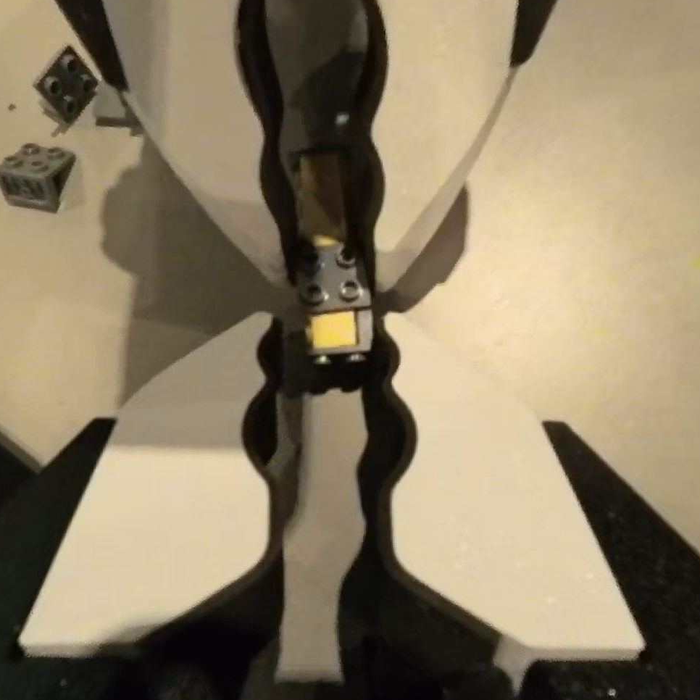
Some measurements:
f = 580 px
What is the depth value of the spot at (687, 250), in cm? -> 14.8
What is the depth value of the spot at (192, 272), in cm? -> 15.7
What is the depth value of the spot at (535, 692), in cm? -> 6.3
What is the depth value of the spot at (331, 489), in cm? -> 14.0
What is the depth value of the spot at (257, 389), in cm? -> 10.0
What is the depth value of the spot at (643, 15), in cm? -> 16.4
